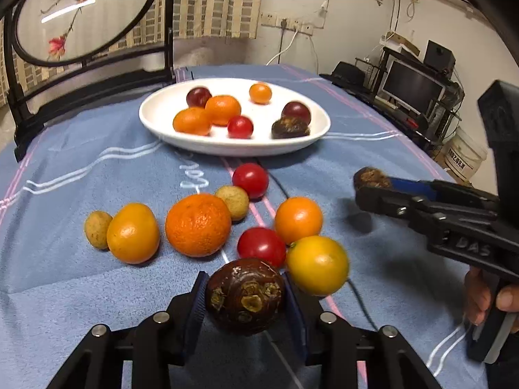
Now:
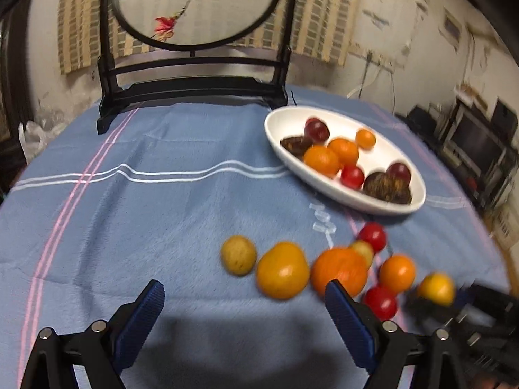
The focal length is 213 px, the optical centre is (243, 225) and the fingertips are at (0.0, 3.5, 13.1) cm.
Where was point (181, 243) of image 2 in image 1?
[63, 233]
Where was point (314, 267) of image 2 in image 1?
[166, 221]
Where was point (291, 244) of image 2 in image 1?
[135, 203]
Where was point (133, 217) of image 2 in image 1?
[33, 223]
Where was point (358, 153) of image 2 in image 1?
[238, 104]
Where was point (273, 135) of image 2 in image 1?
[146, 113]
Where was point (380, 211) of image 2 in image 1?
[258, 150]
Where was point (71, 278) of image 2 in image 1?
out of view
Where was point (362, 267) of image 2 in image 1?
[215, 208]
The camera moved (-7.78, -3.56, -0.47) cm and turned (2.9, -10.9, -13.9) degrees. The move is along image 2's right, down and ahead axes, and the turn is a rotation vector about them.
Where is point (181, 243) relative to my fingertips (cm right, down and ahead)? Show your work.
In image 1: (63, 233)
Lens distortion: too large to triangulate
Depth by eye ≈ 17.2 cm
Right of the camera ≈ -5.2 cm
Down from the camera ≈ 1.5 cm
From the fingertips = (right, down, depth) - fingertips = (-5.2, 1.5, 17.2) - (0.0, 3.5, 13.1) = (-5.2, -2.0, 4.1) cm
Between the fingers? no
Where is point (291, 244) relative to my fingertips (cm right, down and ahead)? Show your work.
In image 1: (135, 203)
Lens distortion: too large to triangulate
Depth by eye ≈ 15.0 cm
Right of the camera = (x - centre x) * depth / focal length = (291 - 243) * 15.0 / 213 = 3.4 cm
Down from the camera = (y - centre y) * depth / focal length = (244 - 225) * 15.0 / 213 = 1.3 cm
From the fingertips = (right, down, depth) - fingertips = (3.4, 1.3, 15.0) - (0.0, 3.5, 13.1) = (3.4, -2.2, 1.9) cm
Between the fingers? no
